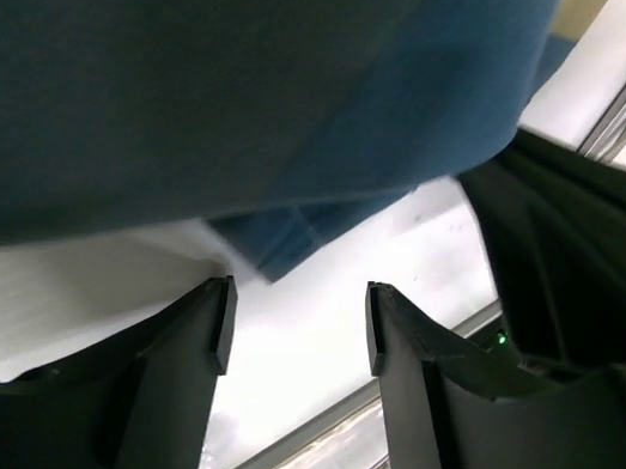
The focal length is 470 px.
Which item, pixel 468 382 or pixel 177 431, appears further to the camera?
pixel 177 431

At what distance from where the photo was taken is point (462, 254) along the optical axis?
0.276m

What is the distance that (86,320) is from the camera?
4.70 inches

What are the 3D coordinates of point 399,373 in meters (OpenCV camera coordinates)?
(0.018, 0.029, 0.096)

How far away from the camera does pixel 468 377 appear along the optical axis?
0.243 ft

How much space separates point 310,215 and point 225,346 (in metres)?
0.049

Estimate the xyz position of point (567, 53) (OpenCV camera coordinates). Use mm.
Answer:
(90, -64, 165)

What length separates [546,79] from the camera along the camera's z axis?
17.1 cm

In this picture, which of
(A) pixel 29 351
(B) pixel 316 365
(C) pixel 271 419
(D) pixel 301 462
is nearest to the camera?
(A) pixel 29 351

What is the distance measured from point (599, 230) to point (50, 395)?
0.410 ft

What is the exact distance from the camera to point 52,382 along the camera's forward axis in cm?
6.9

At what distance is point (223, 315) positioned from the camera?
0.141 meters

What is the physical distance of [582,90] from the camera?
0.696 feet

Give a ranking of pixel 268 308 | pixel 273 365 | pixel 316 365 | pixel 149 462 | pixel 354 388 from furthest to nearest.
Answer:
1. pixel 354 388
2. pixel 316 365
3. pixel 273 365
4. pixel 268 308
5. pixel 149 462

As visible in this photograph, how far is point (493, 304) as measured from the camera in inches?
16.90

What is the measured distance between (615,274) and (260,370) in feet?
0.507

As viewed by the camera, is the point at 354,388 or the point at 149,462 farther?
the point at 354,388

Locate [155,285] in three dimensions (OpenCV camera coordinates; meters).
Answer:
(-0.043, 0.014, 0.128)

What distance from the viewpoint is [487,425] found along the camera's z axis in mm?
49

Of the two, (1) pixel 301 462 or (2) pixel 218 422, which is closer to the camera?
(2) pixel 218 422

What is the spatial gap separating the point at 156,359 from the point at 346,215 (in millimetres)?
81

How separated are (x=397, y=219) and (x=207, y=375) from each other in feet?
0.334

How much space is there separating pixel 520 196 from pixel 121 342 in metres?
0.114
